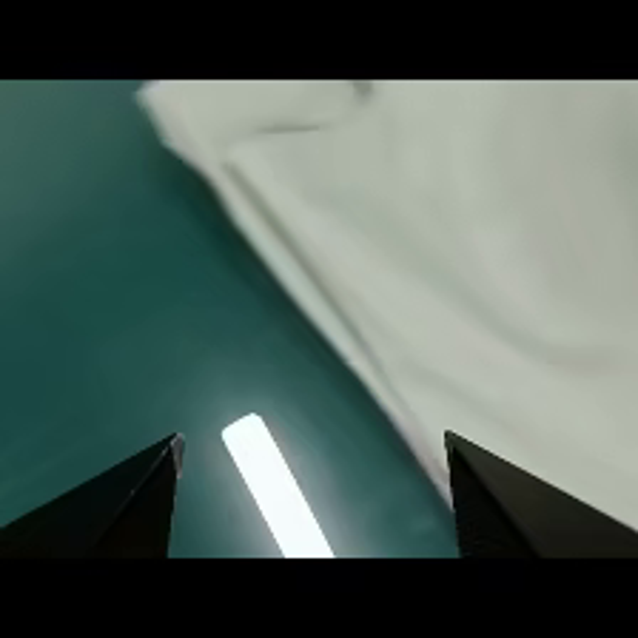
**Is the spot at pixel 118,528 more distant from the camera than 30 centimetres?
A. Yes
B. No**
B

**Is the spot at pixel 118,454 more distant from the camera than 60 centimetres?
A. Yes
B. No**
B

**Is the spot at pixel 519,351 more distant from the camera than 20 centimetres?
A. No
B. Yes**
B

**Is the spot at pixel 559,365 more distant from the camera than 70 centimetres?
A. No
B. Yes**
A

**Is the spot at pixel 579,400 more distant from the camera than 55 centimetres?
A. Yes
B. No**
B

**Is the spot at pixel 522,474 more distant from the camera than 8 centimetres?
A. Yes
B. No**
A

